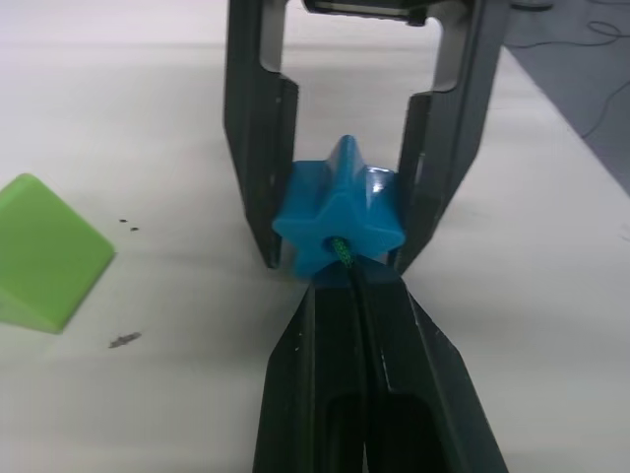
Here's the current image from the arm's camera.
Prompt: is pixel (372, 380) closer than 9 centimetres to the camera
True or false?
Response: True

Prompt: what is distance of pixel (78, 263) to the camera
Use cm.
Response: Approx. 11 centimetres

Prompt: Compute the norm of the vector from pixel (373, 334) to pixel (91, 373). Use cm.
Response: Approx. 7 centimetres

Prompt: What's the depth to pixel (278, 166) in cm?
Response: Approx. 9 centimetres

